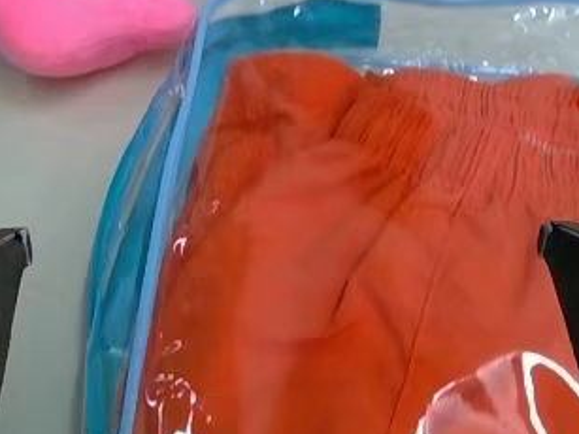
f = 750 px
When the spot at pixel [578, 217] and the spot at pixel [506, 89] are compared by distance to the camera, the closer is the spot at pixel [578, 217].
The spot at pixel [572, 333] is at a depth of 9.8 cm.
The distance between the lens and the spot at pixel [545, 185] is 25.7 cm.
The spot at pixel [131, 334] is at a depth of 20.8 cm.
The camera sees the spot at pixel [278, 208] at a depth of 23.8 cm.
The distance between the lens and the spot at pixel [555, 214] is 24.7 cm.
